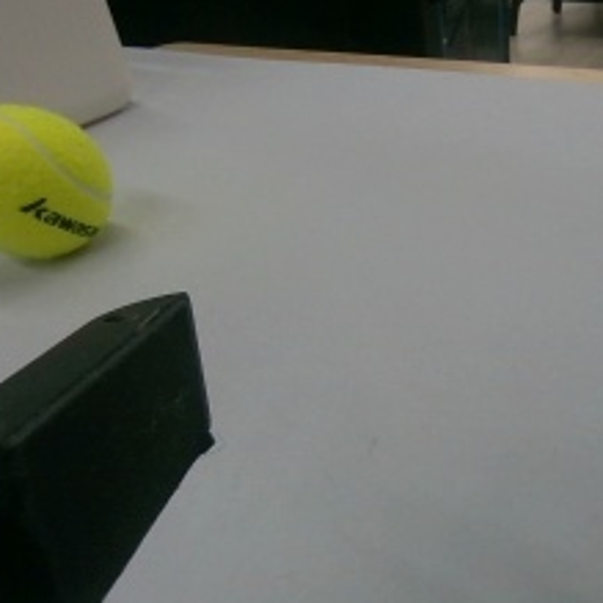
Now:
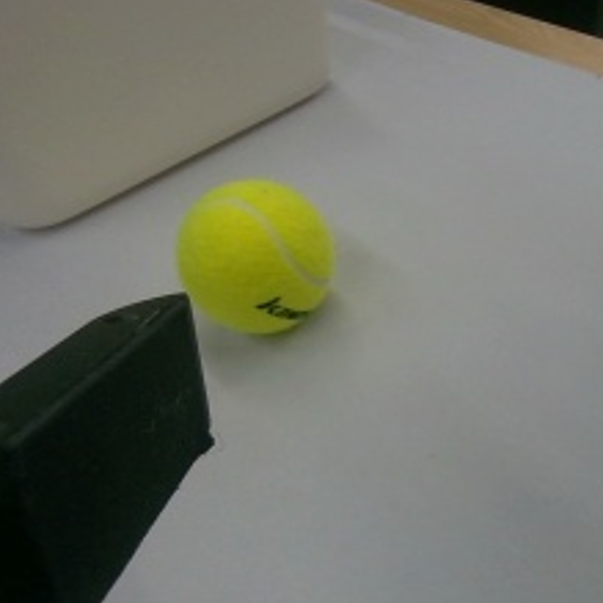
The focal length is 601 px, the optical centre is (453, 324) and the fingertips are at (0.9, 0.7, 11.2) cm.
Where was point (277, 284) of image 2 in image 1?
[40, 184]
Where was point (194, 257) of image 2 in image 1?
out of view
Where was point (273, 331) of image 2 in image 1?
[49, 256]
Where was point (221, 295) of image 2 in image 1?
out of view
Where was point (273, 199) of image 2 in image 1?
[30, 112]
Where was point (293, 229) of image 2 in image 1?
[51, 134]
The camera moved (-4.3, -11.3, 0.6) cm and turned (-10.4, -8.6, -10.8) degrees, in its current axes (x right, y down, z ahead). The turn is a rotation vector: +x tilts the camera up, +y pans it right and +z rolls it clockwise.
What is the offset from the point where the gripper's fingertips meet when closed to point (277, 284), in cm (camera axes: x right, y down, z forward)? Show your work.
Same point in image 1: (40, 184)
Lens distortion: small
With the camera's turn undone = (40, 184) rotated by (10.4, 8.6, 10.8) degrees = (180, 13)
Shift in y = 13 − 284 = -271 px
Pixels from centre = 13 − 324 = -311 px
Depth = (focal length × move down − pixels from centre × move ahead) ÷ shift = (601 × (-11.3) − (-311) × 0.6) ÷ (-271) = (-6791.3 − (-186.6)) ÷ (-271) = -6604.7 ÷ (-271) = 24.4 cm
Right of the camera = (x − centre x) × depth ÷ focal length = (277 − 453) × 24.4 ÷ 601 = -7.1 cm
Down from the camera = (y − centre y) × depth ÷ focal length = (284 − 324) × 24.4 ÷ 601 = -1.6 cm
From the fingertips = (right, down, depth) − fingertips = (-7.1, -1.6, 24.4) − (0.9, 0.7, 11.2) = (-8.0, -2.3, 13.2) cm
Is that point where the fingertips would close? no
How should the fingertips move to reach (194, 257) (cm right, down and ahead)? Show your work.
Same point in image 1: out of view, so can't triangulate
Estimated depth ≈ 23.7 cm
Right of the camera = (x − centre x) × depth ÷ focal length = (194 − 453) × 23.7 ÷ 601 = -10.2 cm
Down from the camera = (y − centre y) × depth ÷ focal length = (257 − 324) × 23.7 ÷ 601 = -2.6 cm
From the fingertips = (right, down, depth) − fingertips = (-10.2, -2.6, 23.7) − (0.9, 0.7, 11.2) = (-11.1, -3.3, 12.5) cm
Is that point where the fingertips would close? no
